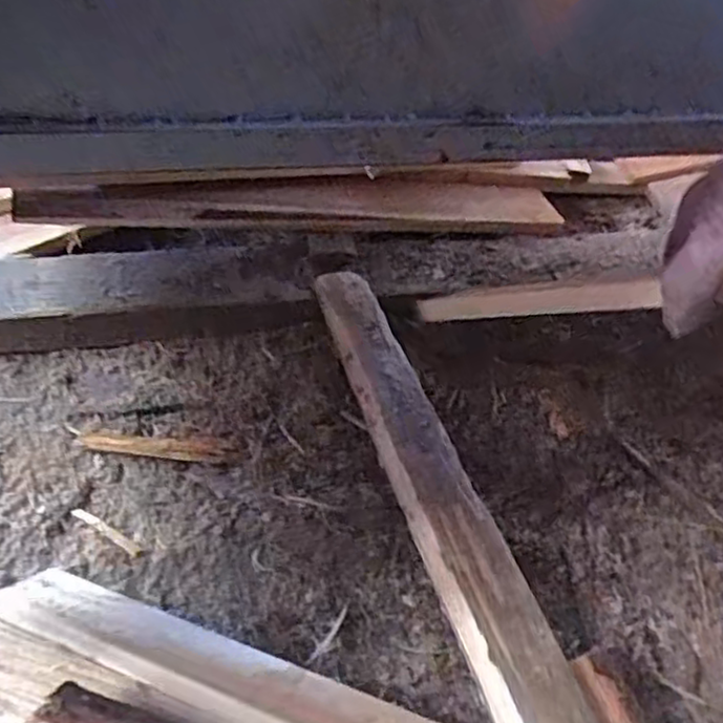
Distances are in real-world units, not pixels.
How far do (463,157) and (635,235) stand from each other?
0.717 ft

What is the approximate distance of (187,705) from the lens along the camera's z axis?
42.1 cm

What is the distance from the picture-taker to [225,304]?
2.110ft

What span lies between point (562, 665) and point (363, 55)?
0.450 metres

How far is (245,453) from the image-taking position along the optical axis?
592mm

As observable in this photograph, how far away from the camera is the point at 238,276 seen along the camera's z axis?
0.648 metres

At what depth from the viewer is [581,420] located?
25.78 inches

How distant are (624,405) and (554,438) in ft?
0.255

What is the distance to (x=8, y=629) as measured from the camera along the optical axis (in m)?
0.454

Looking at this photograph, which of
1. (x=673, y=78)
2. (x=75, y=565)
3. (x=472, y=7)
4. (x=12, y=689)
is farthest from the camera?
(x=673, y=78)

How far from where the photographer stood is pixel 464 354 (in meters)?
0.688

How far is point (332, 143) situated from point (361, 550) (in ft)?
1.029

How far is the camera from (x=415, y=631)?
516mm

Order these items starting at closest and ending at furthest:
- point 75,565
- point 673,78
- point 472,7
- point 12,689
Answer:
point 12,689 → point 75,565 → point 472,7 → point 673,78

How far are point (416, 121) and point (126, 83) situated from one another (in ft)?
0.752

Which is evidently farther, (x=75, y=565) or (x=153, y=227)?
(x=153, y=227)

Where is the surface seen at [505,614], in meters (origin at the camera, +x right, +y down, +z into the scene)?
(0.090, 0.158, 0.478)

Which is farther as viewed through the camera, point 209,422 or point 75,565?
point 209,422

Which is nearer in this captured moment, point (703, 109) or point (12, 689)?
point (12, 689)

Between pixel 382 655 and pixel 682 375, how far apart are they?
391 millimetres

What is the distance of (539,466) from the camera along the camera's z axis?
0.625 metres

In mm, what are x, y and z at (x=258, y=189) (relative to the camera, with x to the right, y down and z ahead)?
(-87, -146, 652)

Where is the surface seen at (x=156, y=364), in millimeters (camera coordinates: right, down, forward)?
(-170, 3, 638)
